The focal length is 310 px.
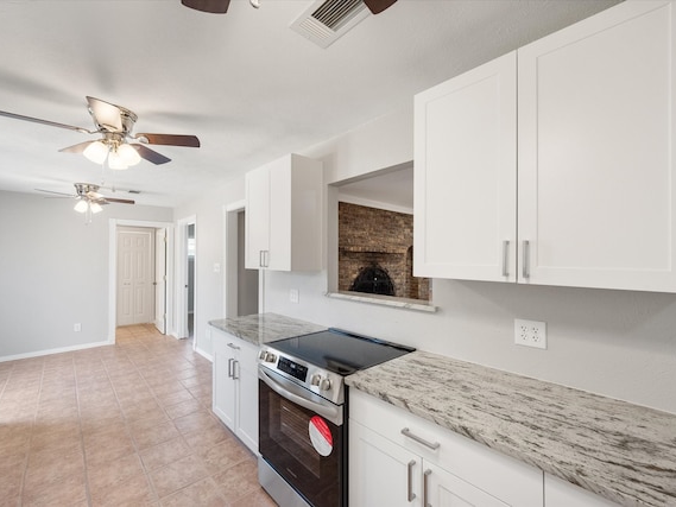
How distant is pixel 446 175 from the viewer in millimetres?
1434

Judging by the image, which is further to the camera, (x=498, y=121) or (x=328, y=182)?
(x=328, y=182)

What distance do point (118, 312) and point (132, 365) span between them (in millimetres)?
2747

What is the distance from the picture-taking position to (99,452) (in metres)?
2.29

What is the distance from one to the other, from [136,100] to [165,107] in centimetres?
16

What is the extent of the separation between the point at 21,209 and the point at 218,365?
4.20 m

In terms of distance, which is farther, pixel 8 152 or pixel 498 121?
pixel 8 152

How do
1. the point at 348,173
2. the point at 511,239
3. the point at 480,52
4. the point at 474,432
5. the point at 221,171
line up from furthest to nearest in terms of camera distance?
1. the point at 221,171
2. the point at 348,173
3. the point at 480,52
4. the point at 511,239
5. the point at 474,432

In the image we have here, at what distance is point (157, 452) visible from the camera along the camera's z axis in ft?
7.51

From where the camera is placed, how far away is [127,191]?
413 centimetres

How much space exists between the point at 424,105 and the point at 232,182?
296cm

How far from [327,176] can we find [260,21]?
52.1 inches

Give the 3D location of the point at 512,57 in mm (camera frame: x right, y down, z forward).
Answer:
(687, -774, 1239)

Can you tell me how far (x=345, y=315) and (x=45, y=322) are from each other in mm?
4922

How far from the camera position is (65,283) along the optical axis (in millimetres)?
4658

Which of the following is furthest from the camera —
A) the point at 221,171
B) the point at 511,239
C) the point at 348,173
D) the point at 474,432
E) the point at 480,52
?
the point at 221,171

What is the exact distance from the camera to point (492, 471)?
103cm

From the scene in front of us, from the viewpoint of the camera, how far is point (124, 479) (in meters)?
2.03

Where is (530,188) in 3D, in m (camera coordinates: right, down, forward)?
(0.73, -0.25, 1.20)

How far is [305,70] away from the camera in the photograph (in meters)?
1.59

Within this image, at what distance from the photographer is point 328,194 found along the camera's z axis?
8.32 ft

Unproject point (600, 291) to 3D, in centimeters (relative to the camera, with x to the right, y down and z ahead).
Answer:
(109, 16, 132)

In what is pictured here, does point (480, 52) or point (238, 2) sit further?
point (480, 52)
